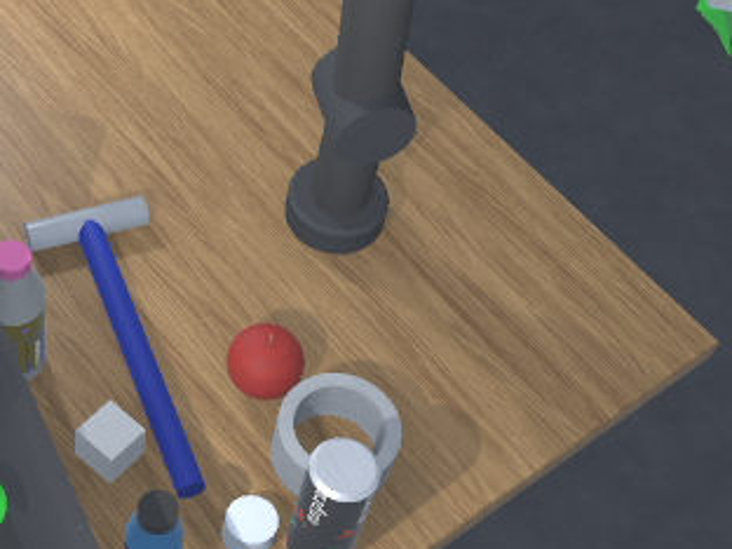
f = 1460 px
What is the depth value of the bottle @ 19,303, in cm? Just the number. 111.4
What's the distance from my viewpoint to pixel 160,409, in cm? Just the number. 118.4
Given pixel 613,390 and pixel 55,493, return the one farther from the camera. pixel 613,390
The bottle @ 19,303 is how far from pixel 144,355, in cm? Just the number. 13.6
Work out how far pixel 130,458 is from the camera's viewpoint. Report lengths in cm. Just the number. 116.6
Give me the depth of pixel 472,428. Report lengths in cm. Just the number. 125.8
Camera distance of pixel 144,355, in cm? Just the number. 121.1
